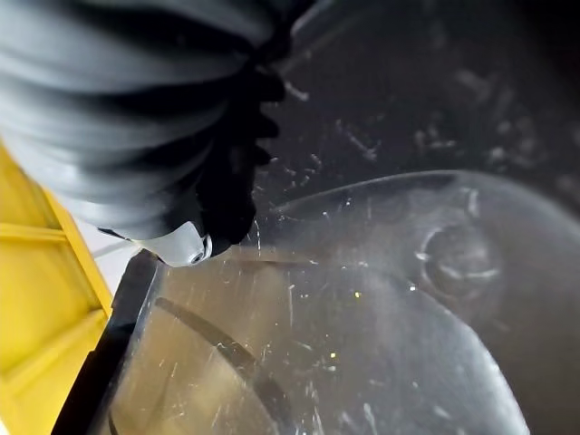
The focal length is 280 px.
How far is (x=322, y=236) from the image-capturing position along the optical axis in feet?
0.307

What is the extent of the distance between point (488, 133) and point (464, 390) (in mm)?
62

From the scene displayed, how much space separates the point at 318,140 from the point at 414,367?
2.59 inches

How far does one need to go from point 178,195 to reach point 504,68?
0.257ft

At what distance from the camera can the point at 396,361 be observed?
0.252 feet

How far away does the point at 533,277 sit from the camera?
67 mm

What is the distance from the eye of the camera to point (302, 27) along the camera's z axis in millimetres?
61

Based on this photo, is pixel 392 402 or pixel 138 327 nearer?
pixel 392 402

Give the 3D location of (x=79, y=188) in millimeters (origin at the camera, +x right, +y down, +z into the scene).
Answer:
(-39, -8, 57)

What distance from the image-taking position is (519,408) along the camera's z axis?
6.3 centimetres

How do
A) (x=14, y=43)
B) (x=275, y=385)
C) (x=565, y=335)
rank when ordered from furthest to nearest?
(x=275, y=385) > (x=565, y=335) > (x=14, y=43)

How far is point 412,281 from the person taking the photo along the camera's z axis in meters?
0.081

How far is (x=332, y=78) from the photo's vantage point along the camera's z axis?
0.221 feet

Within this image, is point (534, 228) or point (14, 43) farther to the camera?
point (534, 228)

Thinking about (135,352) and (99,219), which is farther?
(135,352)

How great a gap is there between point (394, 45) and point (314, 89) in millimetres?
19

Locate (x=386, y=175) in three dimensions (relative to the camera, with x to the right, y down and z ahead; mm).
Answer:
(32, -16, 82)

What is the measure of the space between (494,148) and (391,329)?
0.053 meters

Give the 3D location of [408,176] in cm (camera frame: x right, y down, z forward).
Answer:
(3.7, -1.6, 8.1)

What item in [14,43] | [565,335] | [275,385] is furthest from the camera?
[275,385]

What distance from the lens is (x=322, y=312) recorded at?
88 mm

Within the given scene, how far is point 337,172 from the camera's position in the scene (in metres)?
0.086

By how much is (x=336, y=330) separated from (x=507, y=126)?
0.221 ft
